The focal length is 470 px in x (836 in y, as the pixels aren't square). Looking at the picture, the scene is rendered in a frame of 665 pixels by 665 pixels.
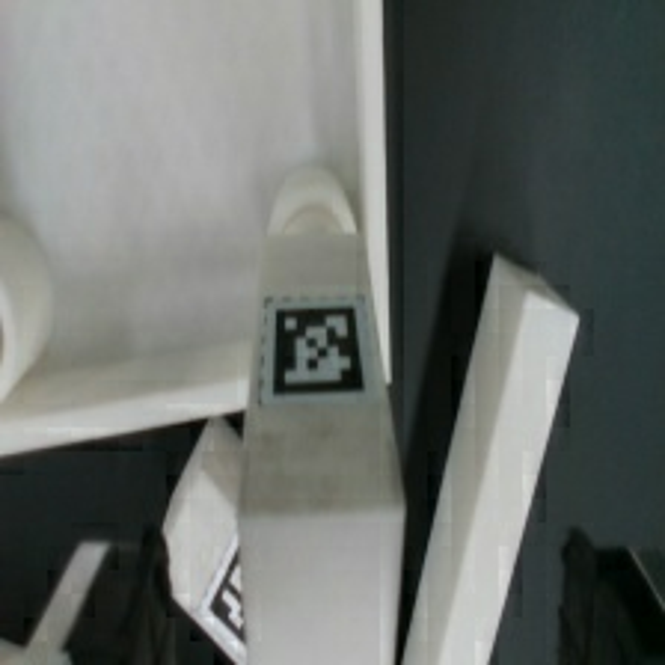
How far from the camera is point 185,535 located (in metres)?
0.172

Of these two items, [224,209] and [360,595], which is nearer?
[360,595]

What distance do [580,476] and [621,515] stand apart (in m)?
0.026

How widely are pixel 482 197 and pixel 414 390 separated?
0.052 m

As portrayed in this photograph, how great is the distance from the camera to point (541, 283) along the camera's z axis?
0.603 ft

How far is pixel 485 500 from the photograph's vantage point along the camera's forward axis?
0.176 metres

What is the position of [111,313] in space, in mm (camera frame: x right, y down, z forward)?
(-87, -3, 181)

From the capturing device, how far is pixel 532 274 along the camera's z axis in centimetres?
18.9

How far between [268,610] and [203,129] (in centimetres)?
11.5

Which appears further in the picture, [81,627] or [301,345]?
[301,345]

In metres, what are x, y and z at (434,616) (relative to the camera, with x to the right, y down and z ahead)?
(0.041, 0.068, 0.196)

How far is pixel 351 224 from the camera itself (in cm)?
16.3

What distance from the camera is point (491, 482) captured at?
17.5 centimetres

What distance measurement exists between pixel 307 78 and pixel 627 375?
157 millimetres

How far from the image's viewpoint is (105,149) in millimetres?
171

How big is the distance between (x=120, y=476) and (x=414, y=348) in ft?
0.415

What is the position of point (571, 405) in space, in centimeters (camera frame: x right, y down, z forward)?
(10.3, 1.9, 20.8)

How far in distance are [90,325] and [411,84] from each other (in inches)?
5.23

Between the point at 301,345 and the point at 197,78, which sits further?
the point at 197,78

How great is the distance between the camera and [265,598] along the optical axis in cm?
8.9

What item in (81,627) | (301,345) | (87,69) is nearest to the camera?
(81,627)

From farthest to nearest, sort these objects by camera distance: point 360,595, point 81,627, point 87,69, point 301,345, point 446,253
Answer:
point 446,253 > point 87,69 > point 301,345 > point 360,595 > point 81,627

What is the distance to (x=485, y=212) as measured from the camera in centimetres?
18.8
